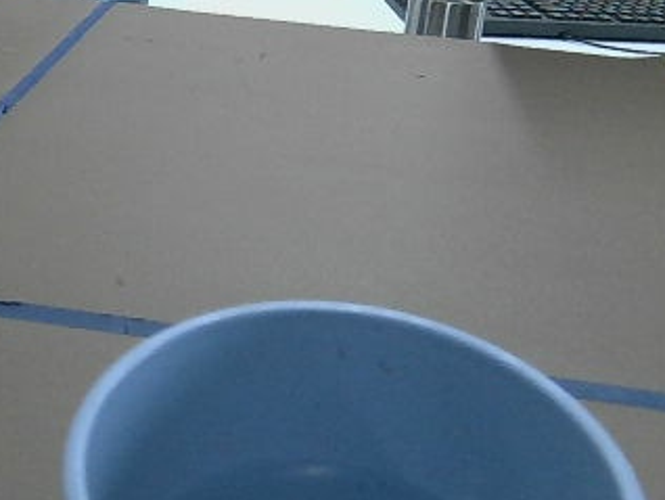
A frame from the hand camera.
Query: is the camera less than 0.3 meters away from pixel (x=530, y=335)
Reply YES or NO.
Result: NO
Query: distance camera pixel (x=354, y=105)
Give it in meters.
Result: about 0.556 meters
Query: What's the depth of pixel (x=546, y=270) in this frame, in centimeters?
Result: about 41.2 centimeters
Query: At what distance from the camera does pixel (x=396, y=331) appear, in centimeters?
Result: about 16.4 centimeters
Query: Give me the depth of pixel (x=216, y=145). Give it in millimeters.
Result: about 484 millimeters
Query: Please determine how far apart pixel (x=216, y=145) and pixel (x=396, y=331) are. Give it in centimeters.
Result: about 33.3 centimeters
